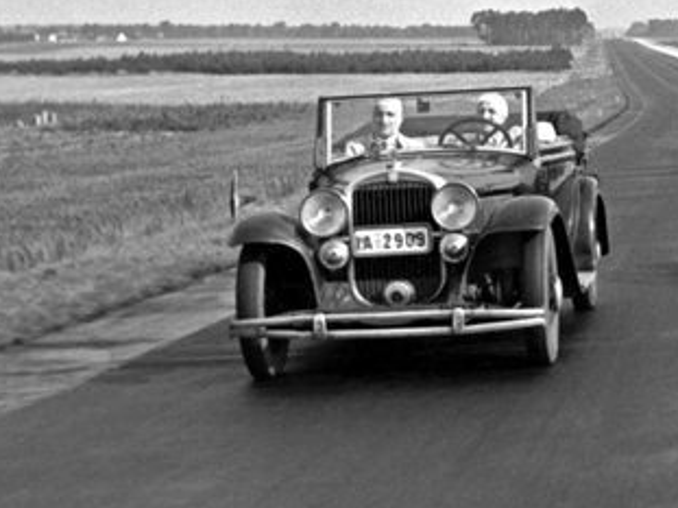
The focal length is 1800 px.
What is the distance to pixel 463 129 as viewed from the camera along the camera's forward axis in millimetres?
12339

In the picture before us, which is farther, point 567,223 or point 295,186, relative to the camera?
point 295,186

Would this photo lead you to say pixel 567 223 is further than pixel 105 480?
Yes

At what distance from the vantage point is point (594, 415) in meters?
8.76

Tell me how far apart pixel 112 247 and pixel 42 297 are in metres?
5.36

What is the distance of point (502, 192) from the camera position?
11.1 metres

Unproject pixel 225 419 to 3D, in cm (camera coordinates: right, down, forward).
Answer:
(-58, 84, 919)

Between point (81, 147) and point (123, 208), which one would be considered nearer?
point (123, 208)

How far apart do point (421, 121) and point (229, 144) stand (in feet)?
128

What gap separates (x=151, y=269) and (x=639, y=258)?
4.59 metres

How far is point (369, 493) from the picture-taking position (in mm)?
7200

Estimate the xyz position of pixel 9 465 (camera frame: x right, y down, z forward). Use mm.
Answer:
(-1490, 957, 8179)

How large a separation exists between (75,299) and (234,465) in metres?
7.30

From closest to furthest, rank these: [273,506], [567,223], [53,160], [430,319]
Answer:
[273,506], [430,319], [567,223], [53,160]

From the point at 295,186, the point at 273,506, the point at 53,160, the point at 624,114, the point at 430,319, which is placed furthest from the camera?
the point at 624,114

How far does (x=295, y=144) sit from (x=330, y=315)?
117 ft

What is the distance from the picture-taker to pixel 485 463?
770 cm

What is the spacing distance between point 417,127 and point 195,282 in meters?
4.81

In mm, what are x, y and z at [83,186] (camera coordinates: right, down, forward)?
(-5403, -1433, 38141)

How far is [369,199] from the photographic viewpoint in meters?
10.6

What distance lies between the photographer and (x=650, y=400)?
9.13 metres

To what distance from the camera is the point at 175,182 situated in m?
36.7

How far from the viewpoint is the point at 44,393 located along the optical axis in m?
10.4
